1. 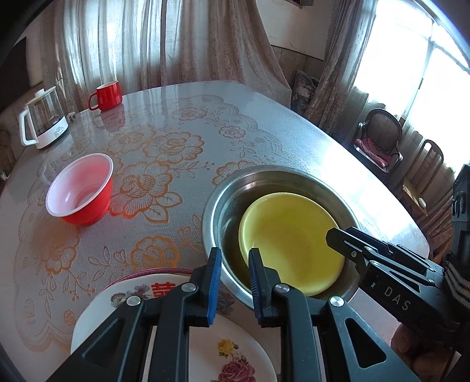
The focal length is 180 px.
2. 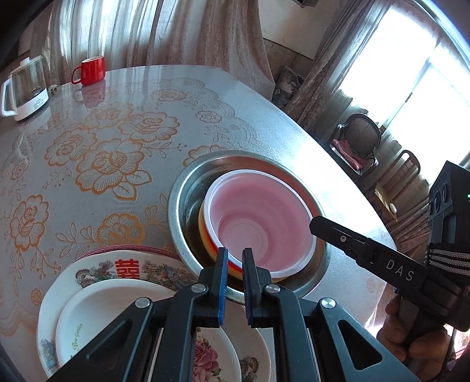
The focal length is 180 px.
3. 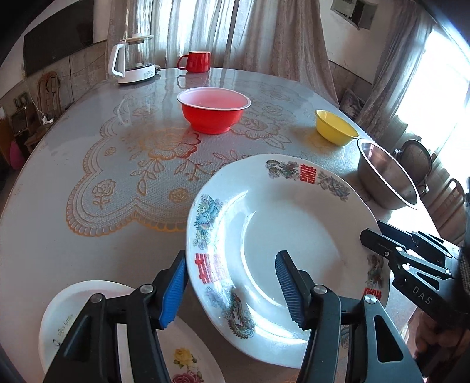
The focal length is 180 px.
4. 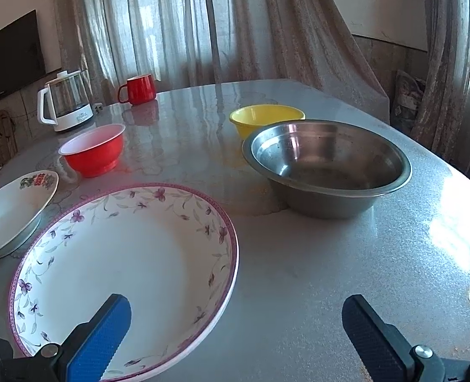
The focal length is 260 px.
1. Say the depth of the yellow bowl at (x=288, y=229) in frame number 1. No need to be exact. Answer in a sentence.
The distance from the camera to the yellow bowl at (x=288, y=229) in frame number 1 comes out to 20cm.
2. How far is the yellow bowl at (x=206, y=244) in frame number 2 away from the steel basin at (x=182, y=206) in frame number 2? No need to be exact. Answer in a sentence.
The yellow bowl at (x=206, y=244) in frame number 2 and the steel basin at (x=182, y=206) in frame number 2 are 4cm apart.
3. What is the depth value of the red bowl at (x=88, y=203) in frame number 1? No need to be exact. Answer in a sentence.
The camera sees the red bowl at (x=88, y=203) in frame number 1 at a depth of 15cm.
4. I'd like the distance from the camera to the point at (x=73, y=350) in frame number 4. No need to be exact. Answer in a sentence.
The depth of the point at (x=73, y=350) in frame number 4 is 6cm.
